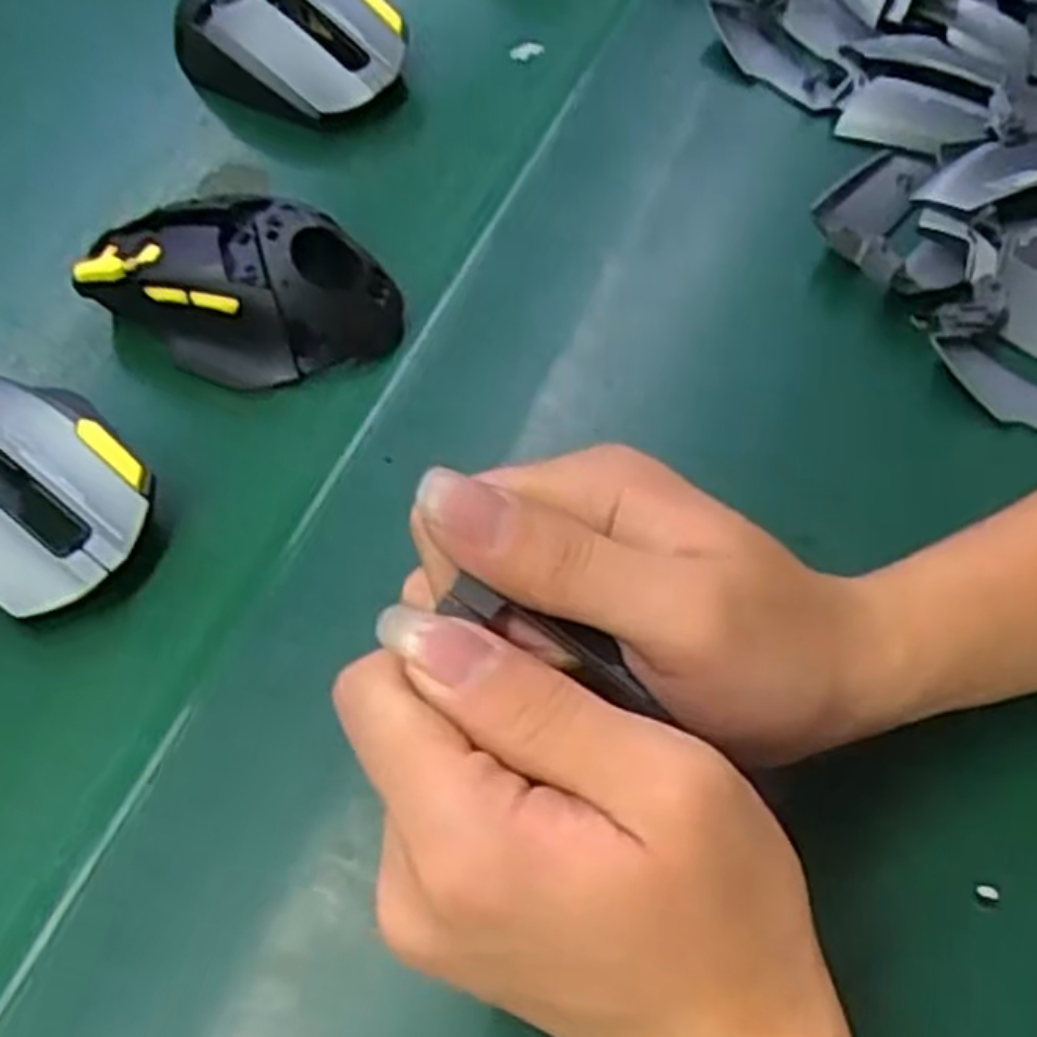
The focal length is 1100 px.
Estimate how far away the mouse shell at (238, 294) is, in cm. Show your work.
Edge pixels: (85, 298), (374, 258)
Physical span: about 10.6 cm
Span in pixels = sqrt((374 - 85)^2 + (298 - 258)^2) = 292 px
Depth = focal length * physical span / span in pixels = 1100 * 10.6 / 292 = 39.9 cm
